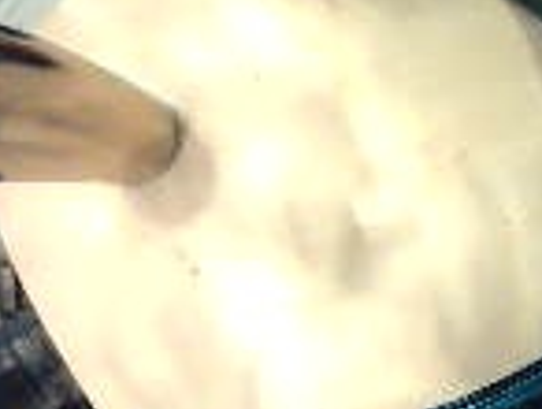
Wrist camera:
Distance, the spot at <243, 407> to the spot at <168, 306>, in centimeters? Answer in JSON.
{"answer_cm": 16.1}
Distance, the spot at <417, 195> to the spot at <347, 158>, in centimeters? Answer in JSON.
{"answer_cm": 7.6}
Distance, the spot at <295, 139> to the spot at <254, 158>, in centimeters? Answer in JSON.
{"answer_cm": 4.3}
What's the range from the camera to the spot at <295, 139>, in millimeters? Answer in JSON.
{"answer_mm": 285}
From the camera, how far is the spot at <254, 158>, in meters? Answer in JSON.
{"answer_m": 0.289}
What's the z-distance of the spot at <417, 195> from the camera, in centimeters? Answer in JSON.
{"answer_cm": 26.8}
